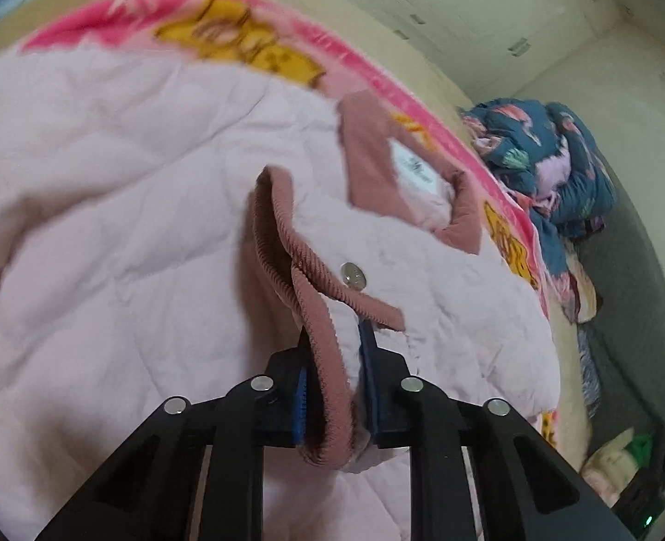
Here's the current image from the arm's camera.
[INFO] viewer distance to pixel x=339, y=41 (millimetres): 392
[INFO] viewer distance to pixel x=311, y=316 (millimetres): 103
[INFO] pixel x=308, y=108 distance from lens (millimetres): 217
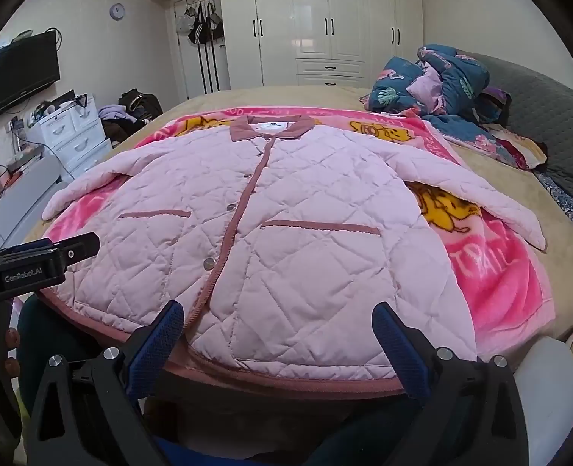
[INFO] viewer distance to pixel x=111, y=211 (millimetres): 330
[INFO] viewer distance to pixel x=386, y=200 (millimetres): 309
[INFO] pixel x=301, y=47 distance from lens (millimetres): 2038
